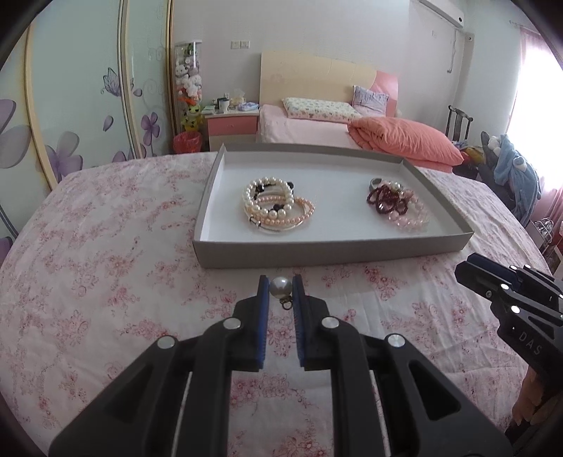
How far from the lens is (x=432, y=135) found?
1030 mm

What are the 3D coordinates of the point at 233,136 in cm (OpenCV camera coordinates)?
(-41.7, -81.9, 175.9)

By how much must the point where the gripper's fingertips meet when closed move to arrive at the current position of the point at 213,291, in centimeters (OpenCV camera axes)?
(-5.5, 1.7, 3.8)

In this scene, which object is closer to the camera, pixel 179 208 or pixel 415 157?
pixel 179 208

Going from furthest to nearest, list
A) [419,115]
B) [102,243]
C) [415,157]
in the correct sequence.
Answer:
[419,115] → [415,157] → [102,243]

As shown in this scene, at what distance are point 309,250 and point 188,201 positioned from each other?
0.549ft

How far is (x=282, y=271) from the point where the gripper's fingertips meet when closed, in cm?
5.7

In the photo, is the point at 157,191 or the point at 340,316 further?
the point at 157,191

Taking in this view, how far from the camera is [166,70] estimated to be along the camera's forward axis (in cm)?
139.1

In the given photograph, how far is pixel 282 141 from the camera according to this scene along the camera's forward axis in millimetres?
1206

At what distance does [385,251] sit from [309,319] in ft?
0.459

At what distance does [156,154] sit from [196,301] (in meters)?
1.838

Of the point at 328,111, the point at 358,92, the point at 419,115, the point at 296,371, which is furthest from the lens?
the point at 419,115

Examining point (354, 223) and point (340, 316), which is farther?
point (354, 223)

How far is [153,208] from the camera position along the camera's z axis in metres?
0.238

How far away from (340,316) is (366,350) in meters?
0.097

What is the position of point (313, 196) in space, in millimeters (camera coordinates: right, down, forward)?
(42, -42, 274)

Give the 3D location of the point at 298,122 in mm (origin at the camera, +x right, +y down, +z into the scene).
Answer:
(134, -801, 1483)

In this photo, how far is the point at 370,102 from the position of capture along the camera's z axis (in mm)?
1760

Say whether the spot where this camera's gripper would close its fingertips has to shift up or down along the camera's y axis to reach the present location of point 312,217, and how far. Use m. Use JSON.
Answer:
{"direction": "up", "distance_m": 0.048}

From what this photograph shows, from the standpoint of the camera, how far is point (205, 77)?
5.259ft

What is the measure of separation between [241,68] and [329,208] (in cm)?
206.5

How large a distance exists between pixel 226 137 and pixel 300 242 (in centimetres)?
185.4

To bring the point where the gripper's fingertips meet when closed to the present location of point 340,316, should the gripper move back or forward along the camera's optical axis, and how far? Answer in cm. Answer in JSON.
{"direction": "forward", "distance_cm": 2.8}

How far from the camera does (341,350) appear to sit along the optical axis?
0.204 ft

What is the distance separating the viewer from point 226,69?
1.590 m

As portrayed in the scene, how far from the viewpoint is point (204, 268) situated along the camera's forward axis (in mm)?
184
